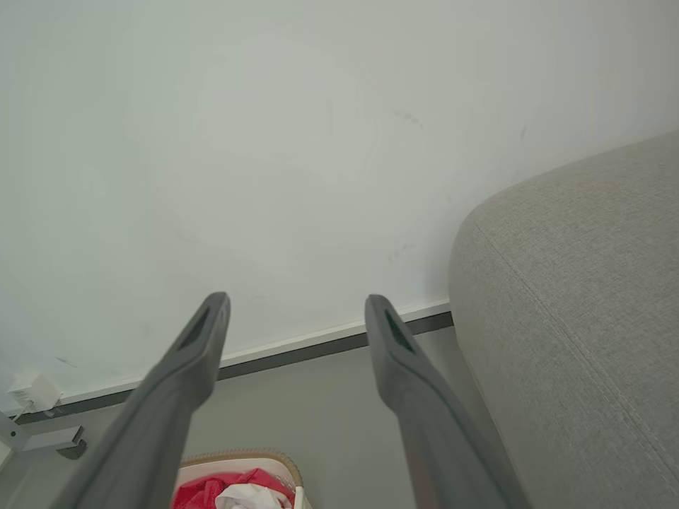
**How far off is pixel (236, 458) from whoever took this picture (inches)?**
18.0 inches

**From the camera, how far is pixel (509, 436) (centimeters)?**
36.3 centimeters

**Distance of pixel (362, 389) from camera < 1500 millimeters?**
yes

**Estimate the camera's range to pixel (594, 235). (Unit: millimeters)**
316 millimeters

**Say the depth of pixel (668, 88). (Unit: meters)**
0.533 meters

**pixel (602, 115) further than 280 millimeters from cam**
yes

